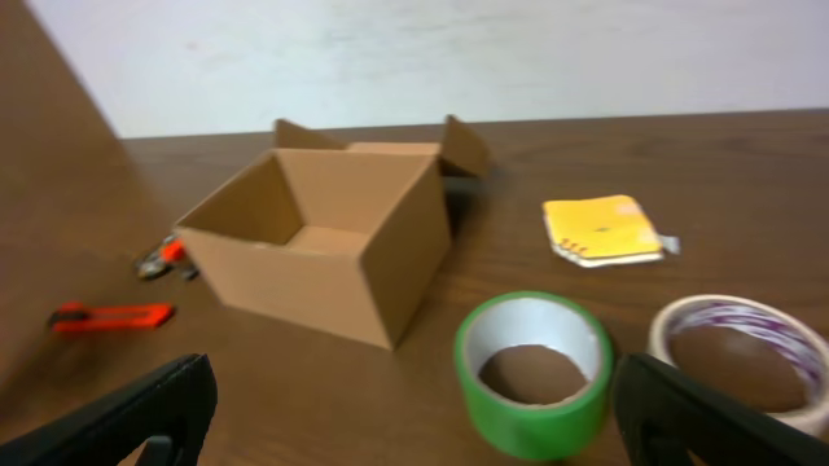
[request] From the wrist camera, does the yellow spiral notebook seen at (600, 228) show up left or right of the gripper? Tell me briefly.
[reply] Hmm, right.
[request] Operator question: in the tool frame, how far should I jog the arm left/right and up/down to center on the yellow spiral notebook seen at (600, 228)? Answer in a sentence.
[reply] The gripper should go 158 millimetres to the right and 74 millimetres down.
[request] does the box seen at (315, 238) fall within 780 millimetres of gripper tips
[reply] Yep
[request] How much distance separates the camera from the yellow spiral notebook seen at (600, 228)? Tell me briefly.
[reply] About 354 millimetres.
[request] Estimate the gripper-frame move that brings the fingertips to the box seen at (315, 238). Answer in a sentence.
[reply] The TCP reaches the box seen at (315, 238) after a tool-frame translation of 108 millimetres to the left, 130 millimetres down and 348 millimetres forward.
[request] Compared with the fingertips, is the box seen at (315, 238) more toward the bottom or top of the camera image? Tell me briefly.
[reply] The box seen at (315, 238) is closer to the top edge than the fingertips.
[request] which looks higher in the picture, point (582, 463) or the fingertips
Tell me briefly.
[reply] In the picture, the fingertips appear higher than point (582, 463).
